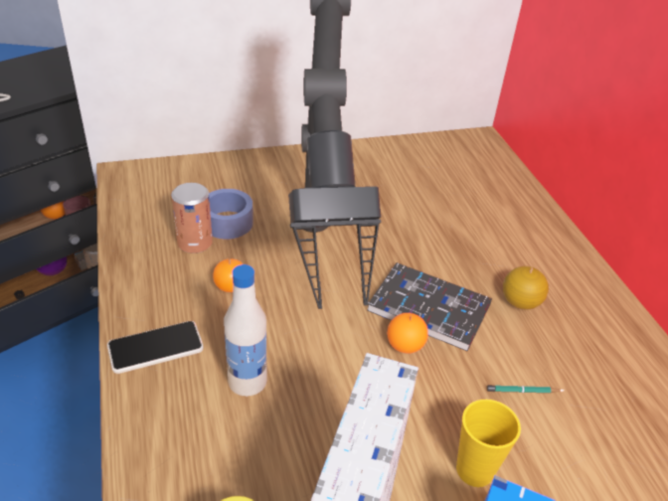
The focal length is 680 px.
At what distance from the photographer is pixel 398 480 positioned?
95.1cm

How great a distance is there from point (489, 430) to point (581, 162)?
66.6 centimetres

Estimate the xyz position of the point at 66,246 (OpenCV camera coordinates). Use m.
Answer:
(-0.765, -0.013, 1.950)

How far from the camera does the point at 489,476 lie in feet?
3.049

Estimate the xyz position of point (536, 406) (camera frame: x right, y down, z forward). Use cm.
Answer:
(31.6, 24.3, 106.2)

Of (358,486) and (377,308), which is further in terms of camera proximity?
(377,308)

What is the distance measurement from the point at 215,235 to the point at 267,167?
263 millimetres

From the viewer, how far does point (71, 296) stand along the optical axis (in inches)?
77.24

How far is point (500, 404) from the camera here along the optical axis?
920 mm

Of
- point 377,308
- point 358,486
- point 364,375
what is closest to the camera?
point 358,486

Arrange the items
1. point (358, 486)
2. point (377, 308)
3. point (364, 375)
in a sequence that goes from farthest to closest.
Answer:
point (377, 308) > point (364, 375) > point (358, 486)

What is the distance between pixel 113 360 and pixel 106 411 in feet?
0.297

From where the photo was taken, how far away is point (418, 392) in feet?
3.510

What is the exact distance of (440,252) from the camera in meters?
1.329

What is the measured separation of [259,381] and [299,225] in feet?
0.894

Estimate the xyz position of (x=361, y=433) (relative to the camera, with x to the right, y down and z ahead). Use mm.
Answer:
(27, 181, 670)

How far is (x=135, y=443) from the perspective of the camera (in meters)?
0.972

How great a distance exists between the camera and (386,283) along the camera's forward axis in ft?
4.033

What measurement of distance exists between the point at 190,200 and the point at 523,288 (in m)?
0.604

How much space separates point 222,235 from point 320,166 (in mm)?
461

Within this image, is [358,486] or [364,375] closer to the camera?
[358,486]

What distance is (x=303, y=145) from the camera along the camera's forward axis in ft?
4.015
